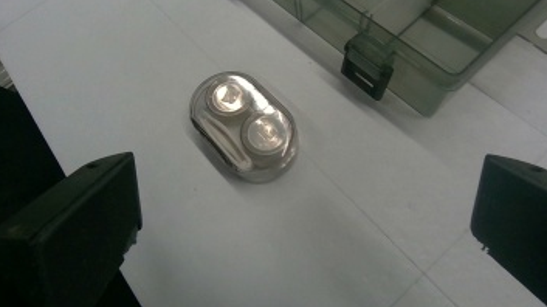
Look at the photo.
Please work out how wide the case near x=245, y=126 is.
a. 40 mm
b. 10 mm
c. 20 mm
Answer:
a
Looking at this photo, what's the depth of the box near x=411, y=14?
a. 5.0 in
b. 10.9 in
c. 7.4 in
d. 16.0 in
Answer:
c
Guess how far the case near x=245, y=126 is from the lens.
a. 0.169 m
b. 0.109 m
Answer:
a
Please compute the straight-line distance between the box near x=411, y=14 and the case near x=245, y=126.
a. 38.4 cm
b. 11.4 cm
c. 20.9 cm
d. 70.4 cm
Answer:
b
